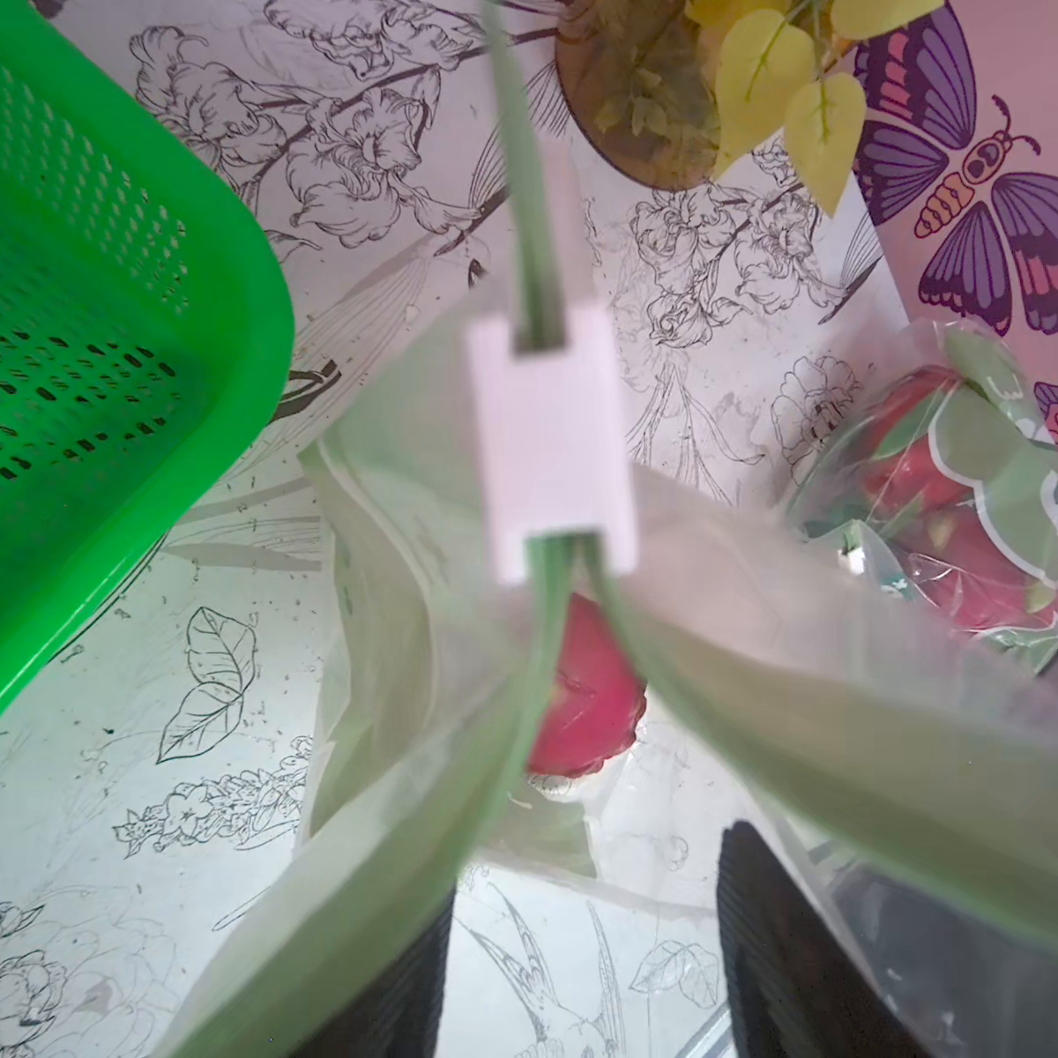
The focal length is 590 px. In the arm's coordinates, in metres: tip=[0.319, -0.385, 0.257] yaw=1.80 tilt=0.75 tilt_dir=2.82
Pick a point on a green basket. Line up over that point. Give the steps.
Green basket: at (34, 299)
Where the gripper would land: (386, 689)
Error right in the picture ≈ -0.157 m
Error up in the picture ≈ 0.166 m
Picture right, in the arm's axes = (cos(yaw), sin(yaw)) = (cos(1.80), sin(1.80)) = (-0.227, 0.974)
Picture up, in the arm's axes = (-sin(yaw), cos(yaw)) = (-0.974, -0.227)
Move = error right · picture right + error up · picture up = -0.157 · (-0.227, 0.974) + 0.166 · (-0.974, -0.227) = (-0.126, -0.191) m
Goal = tip + move = (0.319, -0.385) + (-0.126, -0.191) = (0.193, -0.576) m
Distance to move = √((-0.126)² + (-0.191)²) = 0.229 m
Lined up before the move (within 0.02 m)? 0.229 ≥ 0.02, so no
